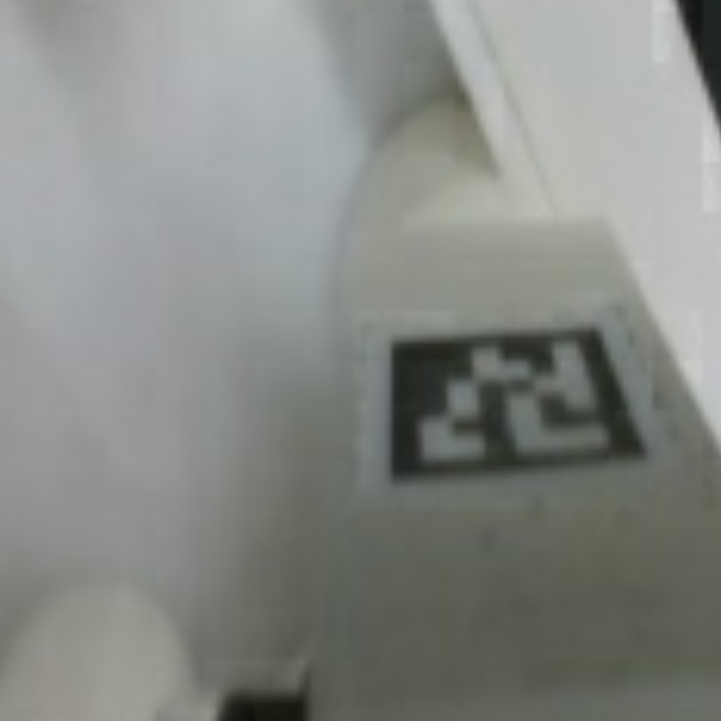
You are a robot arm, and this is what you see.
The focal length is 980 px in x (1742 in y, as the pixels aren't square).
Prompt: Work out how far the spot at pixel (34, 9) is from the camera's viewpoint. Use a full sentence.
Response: The camera is separated from the spot at pixel (34, 9) by 14.0 cm.

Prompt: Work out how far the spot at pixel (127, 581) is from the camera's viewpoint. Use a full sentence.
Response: The camera is separated from the spot at pixel (127, 581) by 15.9 cm.

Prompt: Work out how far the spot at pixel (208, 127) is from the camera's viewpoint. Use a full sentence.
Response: The camera is separated from the spot at pixel (208, 127) by 14.5 cm.

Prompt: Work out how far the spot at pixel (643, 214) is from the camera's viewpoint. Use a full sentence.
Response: The camera is separated from the spot at pixel (643, 214) by 12.0 cm.

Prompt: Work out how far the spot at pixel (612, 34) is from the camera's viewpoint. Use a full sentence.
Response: The camera is separated from the spot at pixel (612, 34) by 11.5 cm.

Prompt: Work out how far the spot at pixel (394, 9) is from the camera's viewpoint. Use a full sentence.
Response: The camera is separated from the spot at pixel (394, 9) by 14.2 cm.

